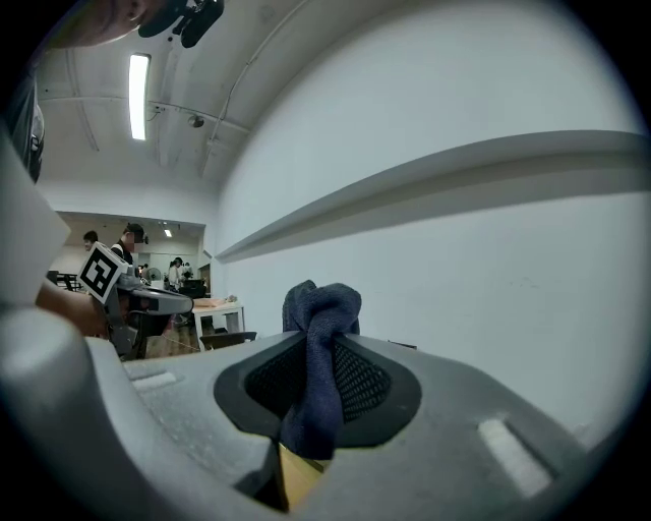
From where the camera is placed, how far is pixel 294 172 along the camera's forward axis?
2.618 ft

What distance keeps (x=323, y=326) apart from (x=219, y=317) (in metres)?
3.347

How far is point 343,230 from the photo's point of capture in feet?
2.471

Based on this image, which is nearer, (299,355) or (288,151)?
(299,355)

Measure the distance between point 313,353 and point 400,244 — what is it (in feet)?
1.884

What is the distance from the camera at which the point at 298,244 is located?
3.294 ft

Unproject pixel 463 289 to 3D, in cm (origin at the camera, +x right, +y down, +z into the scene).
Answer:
(47.2, 10.5, 40.4)

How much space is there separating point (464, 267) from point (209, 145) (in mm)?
3128

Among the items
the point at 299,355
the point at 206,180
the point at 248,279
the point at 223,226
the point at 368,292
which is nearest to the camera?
the point at 299,355

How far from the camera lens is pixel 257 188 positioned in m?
1.153

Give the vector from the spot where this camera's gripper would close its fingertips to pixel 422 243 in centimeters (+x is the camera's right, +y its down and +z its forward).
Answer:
(37.4, -10.6, 39.8)

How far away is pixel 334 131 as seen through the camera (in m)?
0.602

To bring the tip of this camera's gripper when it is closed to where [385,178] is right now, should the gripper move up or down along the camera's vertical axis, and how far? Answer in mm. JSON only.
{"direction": "up", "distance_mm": 338}

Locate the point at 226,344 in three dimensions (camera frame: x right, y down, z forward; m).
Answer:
(-0.799, 0.718, 1.055)

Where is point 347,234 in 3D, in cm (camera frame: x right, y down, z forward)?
(12.1, -11.5, 73.8)

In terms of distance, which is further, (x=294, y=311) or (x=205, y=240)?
(x=205, y=240)

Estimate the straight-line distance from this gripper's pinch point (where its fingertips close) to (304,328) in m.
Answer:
0.008

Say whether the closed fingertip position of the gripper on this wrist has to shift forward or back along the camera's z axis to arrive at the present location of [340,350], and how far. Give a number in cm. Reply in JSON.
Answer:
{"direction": "back", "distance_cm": 1.9}

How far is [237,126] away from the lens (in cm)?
155.1

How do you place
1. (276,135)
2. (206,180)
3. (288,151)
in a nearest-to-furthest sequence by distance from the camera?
(288,151), (276,135), (206,180)

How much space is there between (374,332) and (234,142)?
2915 mm

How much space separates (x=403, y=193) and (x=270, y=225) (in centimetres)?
81.0

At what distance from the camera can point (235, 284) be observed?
2.002m

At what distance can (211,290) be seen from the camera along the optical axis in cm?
266.5

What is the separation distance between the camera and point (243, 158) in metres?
1.610

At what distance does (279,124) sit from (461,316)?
1.676m

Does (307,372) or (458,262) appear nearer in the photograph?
(307,372)
